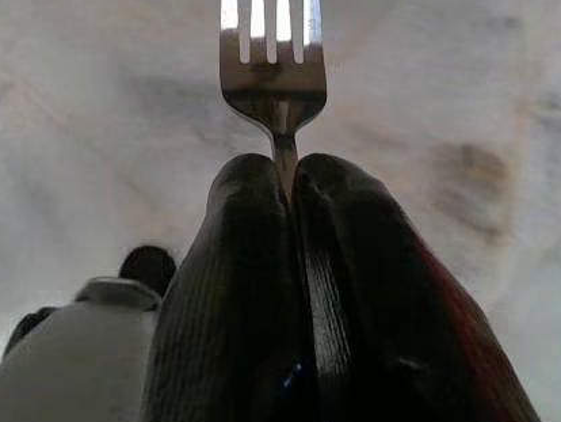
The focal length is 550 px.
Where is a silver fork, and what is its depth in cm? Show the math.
Location: (278, 94)
Edge pixels: (220, 62), (322, 54)
Apparent size = sqrt((322 - 220)^2 + (62 - 54)^2) = 102 px
Actual size: about 2.2 cm
Distance from the camera = focal length * actual size / apparent size = 550 * 2.2 / 102 = 11.9 cm
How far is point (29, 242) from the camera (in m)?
0.65
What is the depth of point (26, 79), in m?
0.68
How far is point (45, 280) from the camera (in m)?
0.64
